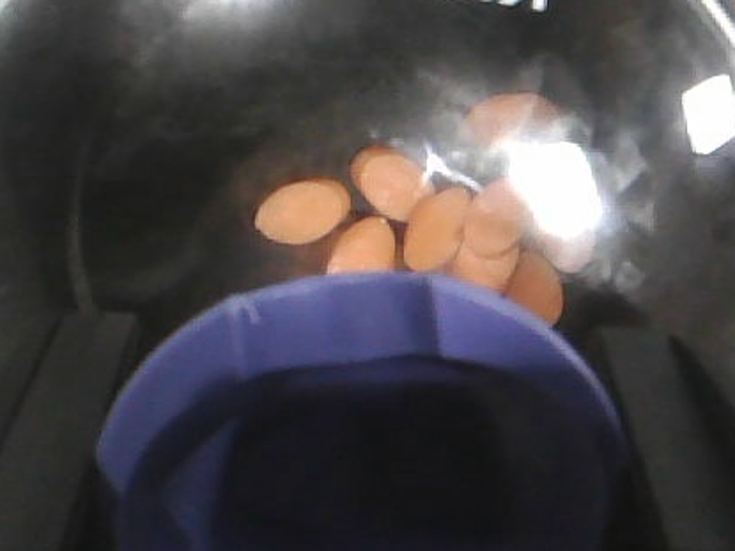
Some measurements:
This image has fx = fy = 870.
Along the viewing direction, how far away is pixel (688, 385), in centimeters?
about 9.5 cm
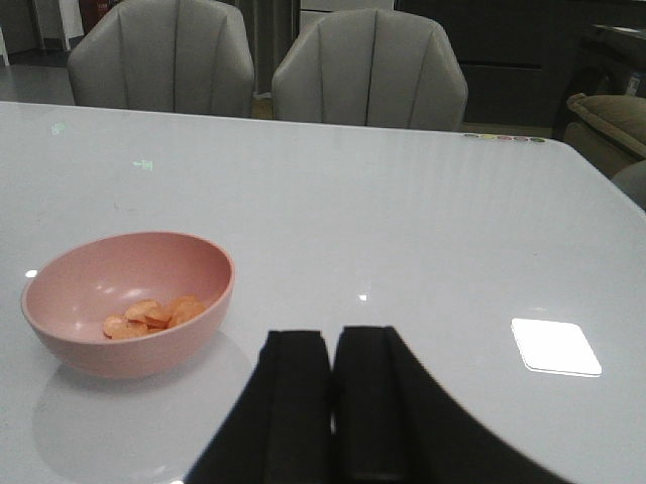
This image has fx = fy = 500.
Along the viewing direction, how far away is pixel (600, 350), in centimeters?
about 38.6 cm
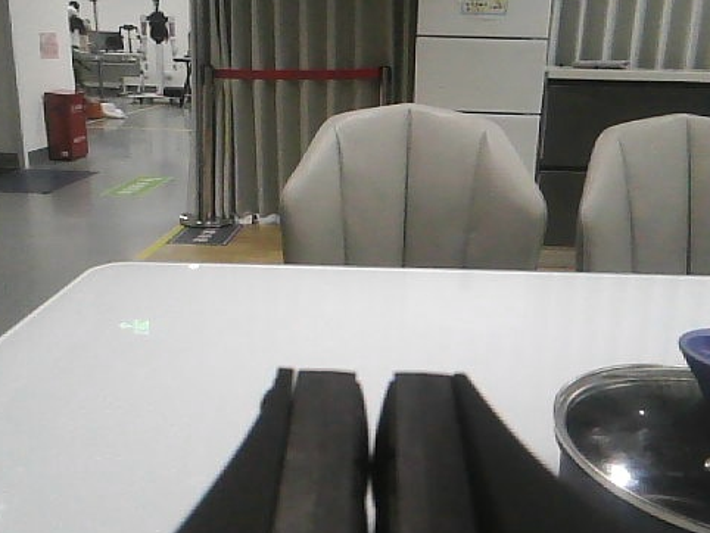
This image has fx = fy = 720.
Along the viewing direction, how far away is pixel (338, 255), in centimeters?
about 134.8 cm
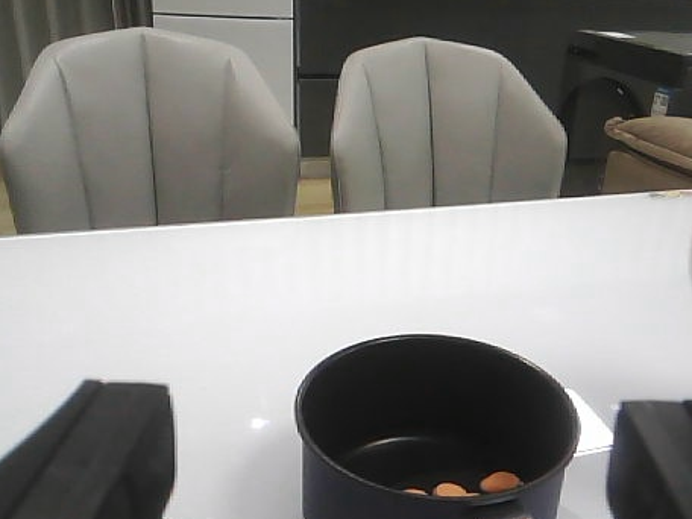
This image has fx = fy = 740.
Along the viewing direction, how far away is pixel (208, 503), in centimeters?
about 48.8 cm
